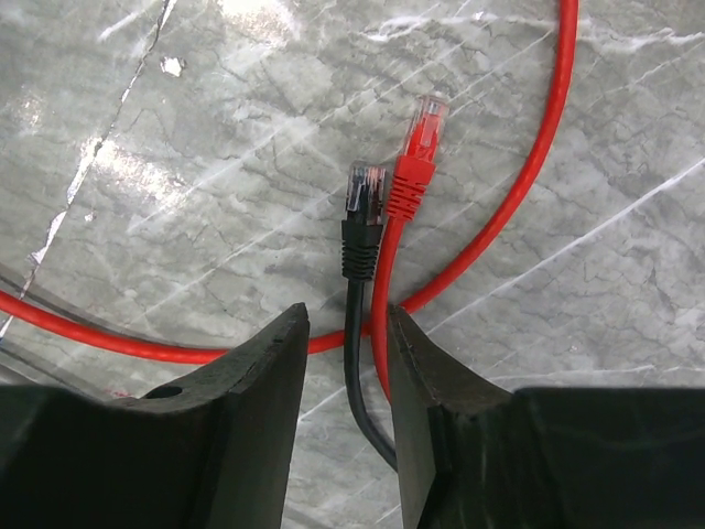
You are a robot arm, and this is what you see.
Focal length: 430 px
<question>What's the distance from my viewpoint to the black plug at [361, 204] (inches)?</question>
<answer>~6.1in</answer>
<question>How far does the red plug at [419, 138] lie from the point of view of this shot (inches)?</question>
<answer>~6.1in</answer>
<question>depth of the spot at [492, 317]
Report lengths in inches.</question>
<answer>~7.5in</answer>
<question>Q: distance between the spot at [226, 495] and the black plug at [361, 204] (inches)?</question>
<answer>~4.2in</answer>
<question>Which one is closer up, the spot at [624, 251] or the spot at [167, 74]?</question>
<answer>The spot at [167, 74]</answer>
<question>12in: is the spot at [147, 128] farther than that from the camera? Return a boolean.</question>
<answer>False</answer>
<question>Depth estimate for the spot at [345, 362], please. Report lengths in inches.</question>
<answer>~7.2in</answer>
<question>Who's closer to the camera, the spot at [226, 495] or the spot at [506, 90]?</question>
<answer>The spot at [226, 495]</answer>
